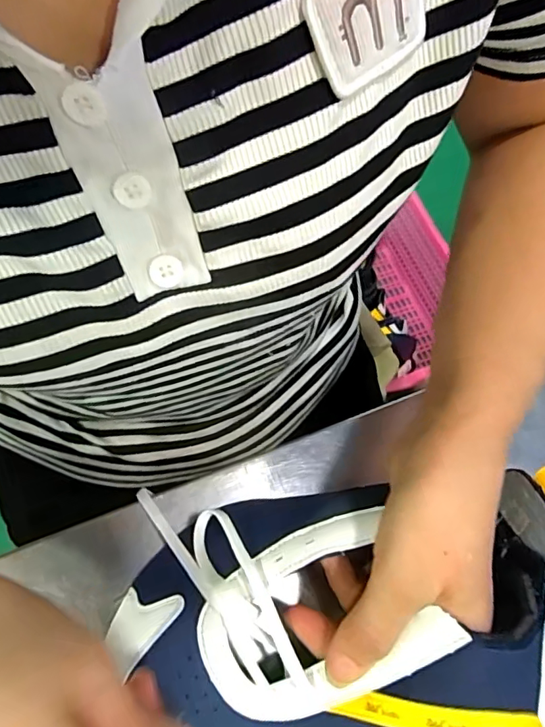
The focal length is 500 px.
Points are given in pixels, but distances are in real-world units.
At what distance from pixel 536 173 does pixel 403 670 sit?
0.799 feet

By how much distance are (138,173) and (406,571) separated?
0.579ft

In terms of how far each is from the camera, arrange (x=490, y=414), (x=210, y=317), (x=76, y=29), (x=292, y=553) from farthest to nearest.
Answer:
(x=292, y=553)
(x=490, y=414)
(x=210, y=317)
(x=76, y=29)

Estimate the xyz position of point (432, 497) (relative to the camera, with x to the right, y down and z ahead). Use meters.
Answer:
(0.065, 0.055, 0.204)

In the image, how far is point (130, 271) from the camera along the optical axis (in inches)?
6.72

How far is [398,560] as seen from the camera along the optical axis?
20.2cm

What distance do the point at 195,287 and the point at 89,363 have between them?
0.051m

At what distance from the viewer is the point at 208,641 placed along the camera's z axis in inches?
9.35

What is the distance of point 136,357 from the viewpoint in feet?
0.646

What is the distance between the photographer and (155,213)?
163mm

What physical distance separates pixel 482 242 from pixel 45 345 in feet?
0.705

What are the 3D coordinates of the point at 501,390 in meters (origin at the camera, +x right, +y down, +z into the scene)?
(0.100, 0.012, 0.221)

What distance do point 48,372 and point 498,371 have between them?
189mm

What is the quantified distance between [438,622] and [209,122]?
20.4 cm

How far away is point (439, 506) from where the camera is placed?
20.2 centimetres

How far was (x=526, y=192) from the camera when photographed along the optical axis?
259 mm

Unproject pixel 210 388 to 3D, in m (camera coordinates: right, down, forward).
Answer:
(-0.035, 0.014, 0.278)

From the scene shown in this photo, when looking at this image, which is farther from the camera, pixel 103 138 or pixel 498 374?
pixel 498 374

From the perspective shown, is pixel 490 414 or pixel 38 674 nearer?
pixel 38 674

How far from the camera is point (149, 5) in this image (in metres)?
0.126

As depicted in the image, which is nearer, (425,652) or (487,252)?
(425,652)

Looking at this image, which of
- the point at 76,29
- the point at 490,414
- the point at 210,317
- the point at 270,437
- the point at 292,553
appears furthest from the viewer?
the point at 270,437

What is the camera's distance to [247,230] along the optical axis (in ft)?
0.562
